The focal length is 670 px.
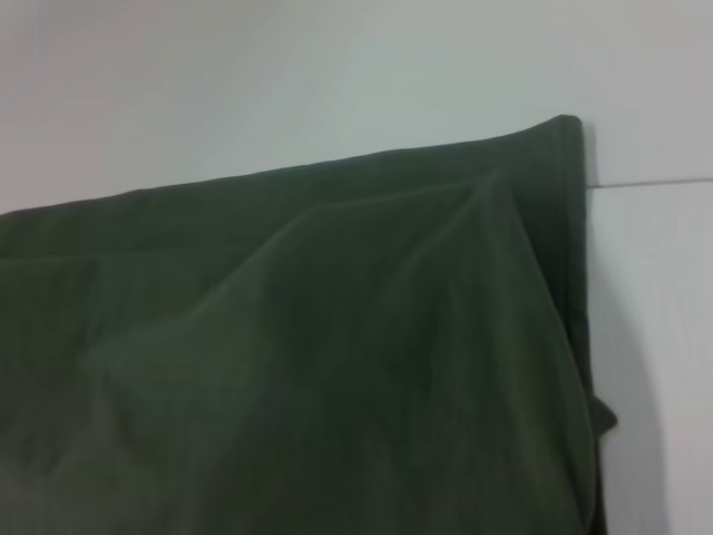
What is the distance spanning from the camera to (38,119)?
0.58m

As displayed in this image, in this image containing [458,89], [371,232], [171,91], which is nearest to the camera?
[371,232]

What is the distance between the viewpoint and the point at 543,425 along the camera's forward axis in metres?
0.26

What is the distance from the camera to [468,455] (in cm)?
26.5

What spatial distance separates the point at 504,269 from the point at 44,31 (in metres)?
0.61

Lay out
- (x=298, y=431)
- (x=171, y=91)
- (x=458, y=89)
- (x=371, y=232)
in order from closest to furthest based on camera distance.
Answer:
(x=298, y=431) < (x=371, y=232) < (x=458, y=89) < (x=171, y=91)

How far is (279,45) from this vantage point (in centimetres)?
52.3

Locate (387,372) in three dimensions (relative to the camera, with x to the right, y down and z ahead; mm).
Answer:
(11, 46, 300)

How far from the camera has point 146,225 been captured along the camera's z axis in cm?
43.4

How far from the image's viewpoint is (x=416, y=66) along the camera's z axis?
1.463ft

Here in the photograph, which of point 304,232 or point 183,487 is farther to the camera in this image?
point 304,232

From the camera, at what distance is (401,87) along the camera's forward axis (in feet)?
1.43

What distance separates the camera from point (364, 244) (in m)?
0.34

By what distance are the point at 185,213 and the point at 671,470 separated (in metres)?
0.31

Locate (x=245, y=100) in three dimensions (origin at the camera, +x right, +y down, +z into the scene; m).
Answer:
(-0.085, -0.122, 0.489)

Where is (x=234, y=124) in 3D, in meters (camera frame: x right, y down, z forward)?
(-0.090, -0.102, 0.476)

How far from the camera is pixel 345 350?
314 mm

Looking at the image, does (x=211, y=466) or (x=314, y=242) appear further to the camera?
(x=314, y=242)

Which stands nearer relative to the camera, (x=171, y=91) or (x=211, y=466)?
(x=211, y=466)

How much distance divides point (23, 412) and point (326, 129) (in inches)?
9.47

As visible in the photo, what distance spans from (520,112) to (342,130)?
112 millimetres

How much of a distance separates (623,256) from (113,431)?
0.26 meters

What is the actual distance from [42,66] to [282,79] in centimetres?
29.5
